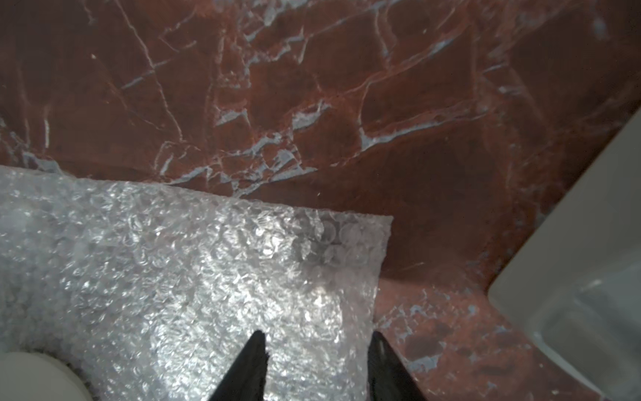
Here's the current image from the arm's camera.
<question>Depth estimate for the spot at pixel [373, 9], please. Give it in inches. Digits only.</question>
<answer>3.8</answer>
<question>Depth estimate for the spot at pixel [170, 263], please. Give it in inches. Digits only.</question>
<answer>5.2</answer>
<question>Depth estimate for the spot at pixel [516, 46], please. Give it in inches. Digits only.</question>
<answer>3.7</answer>
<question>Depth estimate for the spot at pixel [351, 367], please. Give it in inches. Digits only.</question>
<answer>5.1</answer>
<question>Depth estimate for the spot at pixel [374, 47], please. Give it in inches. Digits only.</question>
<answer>3.9</answer>
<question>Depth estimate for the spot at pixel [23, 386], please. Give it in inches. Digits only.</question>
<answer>6.6</answer>
